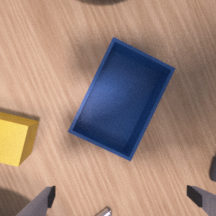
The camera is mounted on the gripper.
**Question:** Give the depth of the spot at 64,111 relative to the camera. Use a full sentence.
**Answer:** The distance from the camera to the spot at 64,111 is 0.220 m.

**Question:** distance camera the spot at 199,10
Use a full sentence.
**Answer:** From where the picture was taken, the spot at 199,10 is about 0.239 m away.

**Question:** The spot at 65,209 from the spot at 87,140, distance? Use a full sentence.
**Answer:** Measured in 3D, the distance from the spot at 65,209 to the spot at 87,140 is 0.098 m.

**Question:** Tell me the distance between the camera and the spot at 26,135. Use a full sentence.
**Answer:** From the viewpoint of this photo, the spot at 26,135 is 0.172 m away.

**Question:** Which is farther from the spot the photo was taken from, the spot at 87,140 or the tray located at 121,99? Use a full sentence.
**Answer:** Ranking the spot at 87,140 and the tray located at 121,99 by depth, the farther comes out as the tray located at 121,99.

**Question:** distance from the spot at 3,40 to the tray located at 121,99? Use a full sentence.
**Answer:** The straight-line distance between the spot at 3,40 and the tray located at 121,99 is 0.153 m.

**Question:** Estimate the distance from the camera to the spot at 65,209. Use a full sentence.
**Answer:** The spot at 65,209 appears at a camera distance of 0.223 m.

